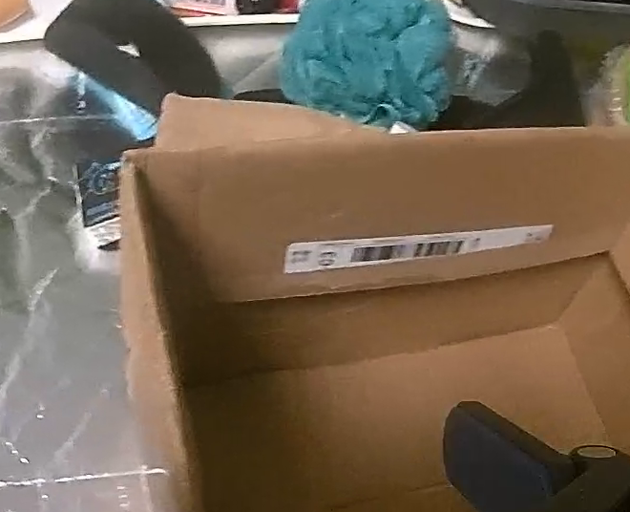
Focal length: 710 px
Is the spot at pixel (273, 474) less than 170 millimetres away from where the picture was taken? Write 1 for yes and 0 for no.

0

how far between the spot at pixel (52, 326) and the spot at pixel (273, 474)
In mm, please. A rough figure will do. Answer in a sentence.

In the real scene, the spot at pixel (52, 326) and the spot at pixel (273, 474) are separated by 142 millimetres, point to point.

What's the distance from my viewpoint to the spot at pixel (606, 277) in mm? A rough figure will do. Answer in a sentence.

From the lens, the spot at pixel (606, 277) is about 361 millimetres away.

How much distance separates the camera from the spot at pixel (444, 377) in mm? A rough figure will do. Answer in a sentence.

Seen from the camera, the spot at pixel (444, 377) lies at a depth of 380 millimetres.

